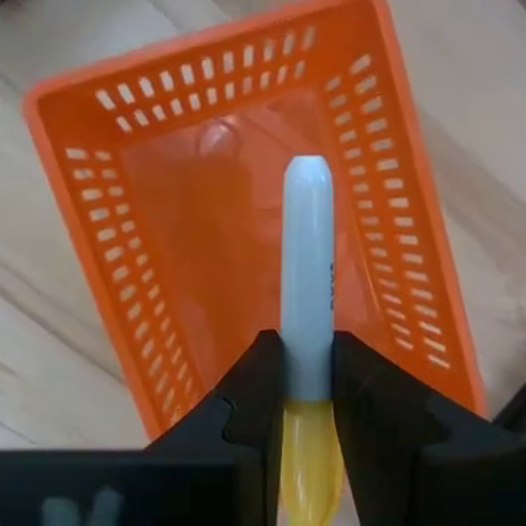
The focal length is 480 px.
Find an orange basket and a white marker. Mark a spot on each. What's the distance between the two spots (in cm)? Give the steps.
Orange basket: at (173, 126), depth ≈ 18.8 cm
White marker: at (309, 181), depth ≈ 9.9 cm
Gap across the image ≈ 5.8 cm
Depth gap = 18.8 - 9.9 = 8.9 cm
Straight-line distance = √(gap across the image² + depth gap²) = √(5.8² + 8.9²) = 10.6 cm
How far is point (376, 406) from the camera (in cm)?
7.3
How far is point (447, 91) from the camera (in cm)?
19.9
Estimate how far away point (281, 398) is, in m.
0.079
